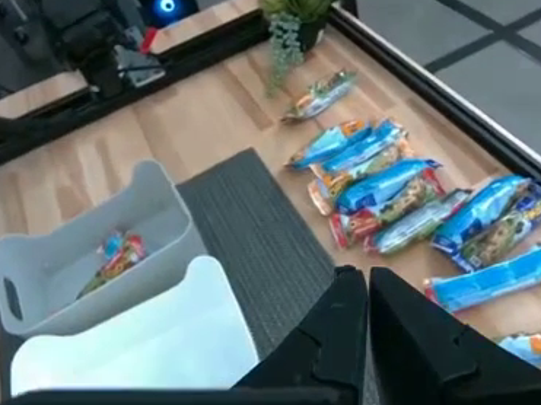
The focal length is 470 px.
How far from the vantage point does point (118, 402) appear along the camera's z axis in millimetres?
36

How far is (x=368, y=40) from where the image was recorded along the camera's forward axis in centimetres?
72.2

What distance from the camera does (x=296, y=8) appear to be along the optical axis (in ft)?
2.309

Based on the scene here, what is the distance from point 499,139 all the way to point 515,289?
7.81 inches

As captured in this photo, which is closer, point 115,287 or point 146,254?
point 115,287

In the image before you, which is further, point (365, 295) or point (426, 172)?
point (426, 172)

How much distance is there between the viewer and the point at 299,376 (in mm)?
60

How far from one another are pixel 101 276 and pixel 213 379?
0.161 meters

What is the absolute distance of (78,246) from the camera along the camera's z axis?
1.917 feet

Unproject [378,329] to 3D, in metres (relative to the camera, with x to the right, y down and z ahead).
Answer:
(0.021, 0.025, 0.090)

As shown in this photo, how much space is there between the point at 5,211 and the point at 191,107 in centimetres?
29.3

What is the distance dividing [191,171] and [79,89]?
0.987 ft

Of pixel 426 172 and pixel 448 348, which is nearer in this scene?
pixel 448 348

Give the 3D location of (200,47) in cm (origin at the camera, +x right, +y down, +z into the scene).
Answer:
(-11.3, -25.9, 81.8)

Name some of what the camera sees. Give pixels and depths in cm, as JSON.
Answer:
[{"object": "small green plant", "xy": [296, 5], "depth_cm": 70.3}]

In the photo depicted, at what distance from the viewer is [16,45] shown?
2459mm

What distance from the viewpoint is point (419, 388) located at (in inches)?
2.64

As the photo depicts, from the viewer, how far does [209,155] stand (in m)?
0.661
